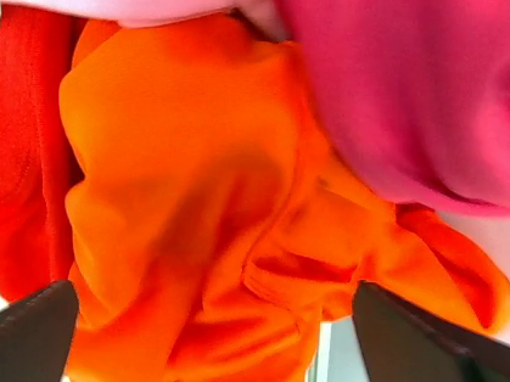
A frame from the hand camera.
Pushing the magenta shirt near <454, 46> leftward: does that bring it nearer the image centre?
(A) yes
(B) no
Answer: (A) yes
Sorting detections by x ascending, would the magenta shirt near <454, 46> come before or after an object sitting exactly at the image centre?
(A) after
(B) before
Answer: (A) after
